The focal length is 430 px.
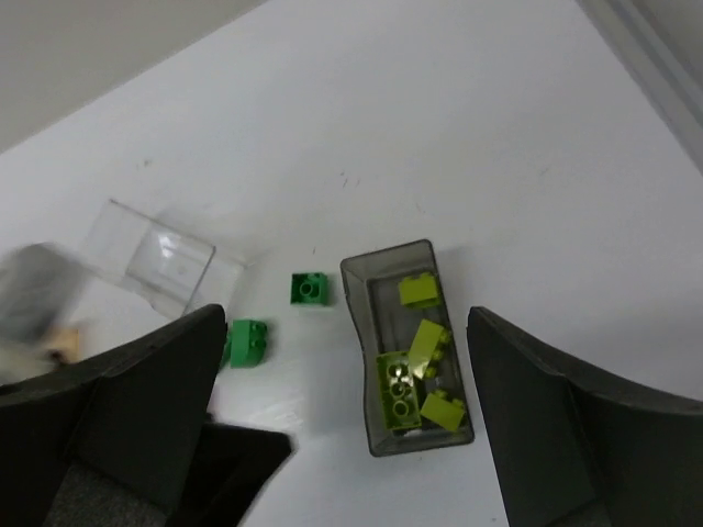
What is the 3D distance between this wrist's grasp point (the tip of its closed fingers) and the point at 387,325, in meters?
0.267

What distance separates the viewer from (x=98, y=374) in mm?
85

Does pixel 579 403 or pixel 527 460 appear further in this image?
pixel 527 460

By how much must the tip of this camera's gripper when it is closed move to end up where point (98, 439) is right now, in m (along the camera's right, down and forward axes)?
(-0.043, 0.014, -0.070)

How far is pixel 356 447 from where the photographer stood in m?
0.391

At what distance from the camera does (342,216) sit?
45.2cm

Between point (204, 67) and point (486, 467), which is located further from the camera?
point (204, 67)

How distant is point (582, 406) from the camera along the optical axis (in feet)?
0.232

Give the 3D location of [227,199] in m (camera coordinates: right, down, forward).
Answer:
(-0.154, -0.071, 0.497)

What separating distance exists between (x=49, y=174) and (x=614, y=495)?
72.0cm

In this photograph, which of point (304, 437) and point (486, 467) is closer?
point (486, 467)

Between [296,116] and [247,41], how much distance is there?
0.144 meters

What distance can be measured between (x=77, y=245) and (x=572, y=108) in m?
0.595

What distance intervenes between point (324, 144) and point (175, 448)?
0.410m

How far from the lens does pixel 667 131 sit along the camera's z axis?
0.386 metres

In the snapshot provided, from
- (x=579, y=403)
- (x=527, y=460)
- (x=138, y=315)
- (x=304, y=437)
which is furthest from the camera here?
(x=138, y=315)

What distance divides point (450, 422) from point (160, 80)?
55.5 cm

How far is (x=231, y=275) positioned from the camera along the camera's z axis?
471mm

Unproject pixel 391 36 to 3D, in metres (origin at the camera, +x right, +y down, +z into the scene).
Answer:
(0.035, -0.257, 0.492)

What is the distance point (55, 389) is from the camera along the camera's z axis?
0.076 meters

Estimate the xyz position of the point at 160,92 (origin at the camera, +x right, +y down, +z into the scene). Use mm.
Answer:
(-267, -223, 569)

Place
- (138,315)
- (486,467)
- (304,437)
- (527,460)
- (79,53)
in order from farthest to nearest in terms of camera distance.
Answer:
(79,53)
(138,315)
(304,437)
(486,467)
(527,460)

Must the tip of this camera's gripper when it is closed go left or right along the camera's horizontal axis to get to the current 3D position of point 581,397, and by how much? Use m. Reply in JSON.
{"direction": "right", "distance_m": 0.043}

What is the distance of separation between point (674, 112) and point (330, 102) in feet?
1.123

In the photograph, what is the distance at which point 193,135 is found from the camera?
53.6cm

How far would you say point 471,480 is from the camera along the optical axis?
0.359 m

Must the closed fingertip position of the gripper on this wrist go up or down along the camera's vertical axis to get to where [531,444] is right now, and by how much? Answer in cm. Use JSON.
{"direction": "down", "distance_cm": 2.1}
